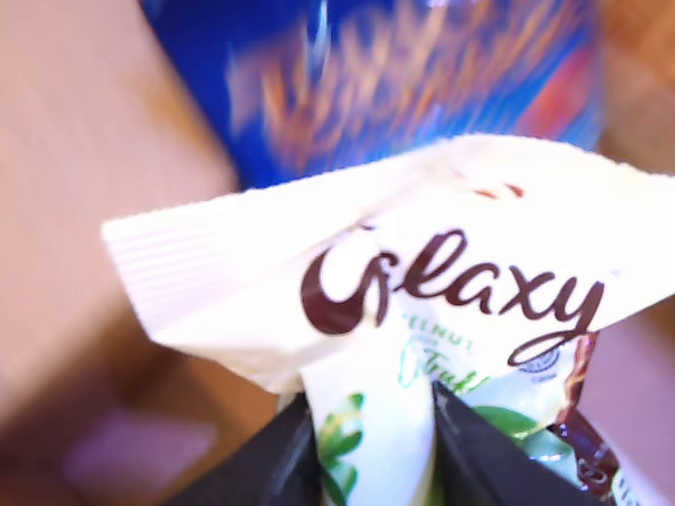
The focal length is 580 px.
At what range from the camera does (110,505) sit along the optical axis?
18.0cm

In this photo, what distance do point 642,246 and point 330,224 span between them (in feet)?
0.192

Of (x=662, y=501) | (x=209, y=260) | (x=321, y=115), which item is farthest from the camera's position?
(x=662, y=501)

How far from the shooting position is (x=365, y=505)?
96 mm

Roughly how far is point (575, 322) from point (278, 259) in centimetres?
6.1

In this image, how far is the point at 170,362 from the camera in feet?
0.635

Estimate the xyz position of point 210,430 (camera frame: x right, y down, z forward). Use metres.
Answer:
(-0.041, 0.057, 0.188)

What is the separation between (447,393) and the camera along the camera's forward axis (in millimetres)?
118

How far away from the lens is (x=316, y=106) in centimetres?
14.2

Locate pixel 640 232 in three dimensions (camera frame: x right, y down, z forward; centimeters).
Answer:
(5.6, -0.4, 10.6)

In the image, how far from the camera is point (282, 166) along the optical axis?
145 millimetres

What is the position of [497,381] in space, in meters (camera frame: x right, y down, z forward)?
(0.033, 0.027, 0.120)

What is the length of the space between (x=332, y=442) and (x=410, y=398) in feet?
0.049

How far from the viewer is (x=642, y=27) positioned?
177 mm

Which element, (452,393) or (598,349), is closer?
(452,393)

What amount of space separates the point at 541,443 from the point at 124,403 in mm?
132

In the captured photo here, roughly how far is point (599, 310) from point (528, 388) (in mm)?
21

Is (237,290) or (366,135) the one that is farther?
(366,135)

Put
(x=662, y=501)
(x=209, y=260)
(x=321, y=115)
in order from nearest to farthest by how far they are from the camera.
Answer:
(x=209, y=260)
(x=321, y=115)
(x=662, y=501)

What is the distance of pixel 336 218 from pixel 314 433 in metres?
0.041

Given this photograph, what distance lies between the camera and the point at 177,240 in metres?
0.093

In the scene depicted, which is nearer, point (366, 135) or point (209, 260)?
point (209, 260)

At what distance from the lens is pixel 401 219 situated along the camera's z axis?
0.330ft
